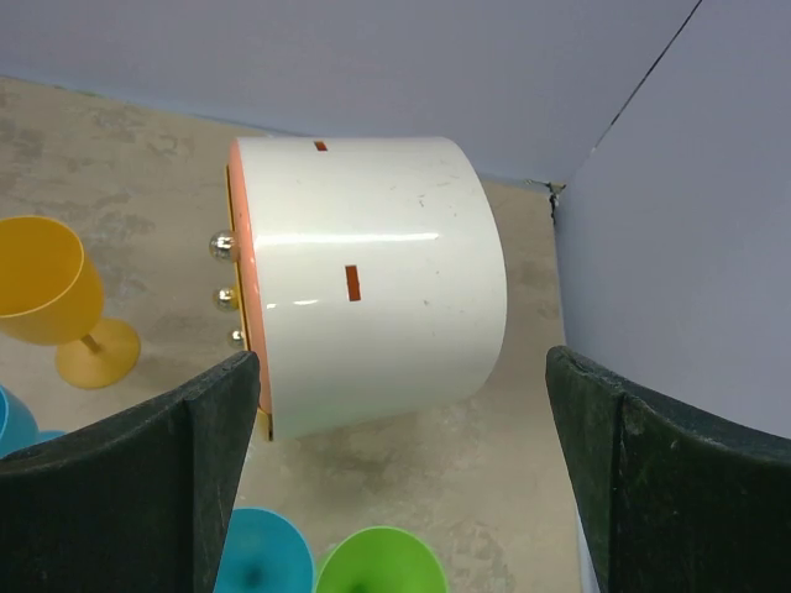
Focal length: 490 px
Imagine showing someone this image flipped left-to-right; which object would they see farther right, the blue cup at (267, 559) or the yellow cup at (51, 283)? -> The yellow cup.
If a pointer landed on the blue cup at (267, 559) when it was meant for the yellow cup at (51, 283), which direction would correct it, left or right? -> Left.
